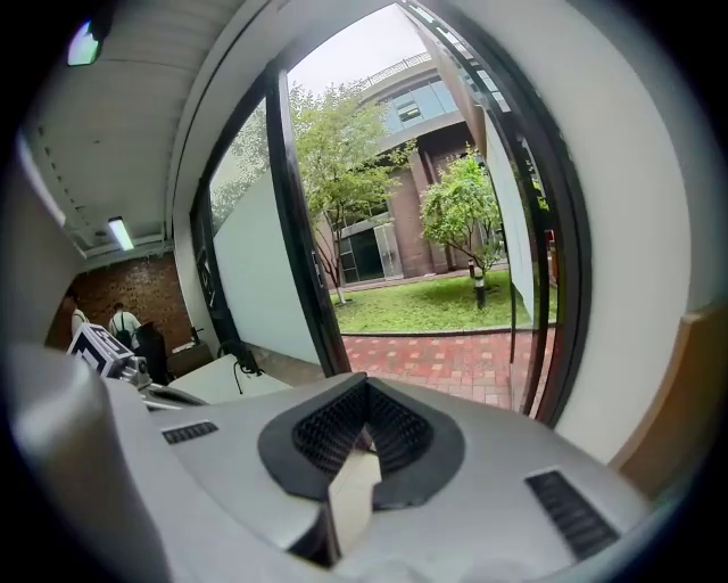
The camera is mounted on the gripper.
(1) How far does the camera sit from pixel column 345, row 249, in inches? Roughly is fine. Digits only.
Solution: 353
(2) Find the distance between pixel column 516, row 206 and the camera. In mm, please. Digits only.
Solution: 489
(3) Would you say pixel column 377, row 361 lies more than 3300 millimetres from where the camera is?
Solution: No.
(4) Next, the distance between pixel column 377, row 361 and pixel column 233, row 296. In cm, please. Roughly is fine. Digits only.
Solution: 172
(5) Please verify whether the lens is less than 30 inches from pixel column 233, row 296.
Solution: No.
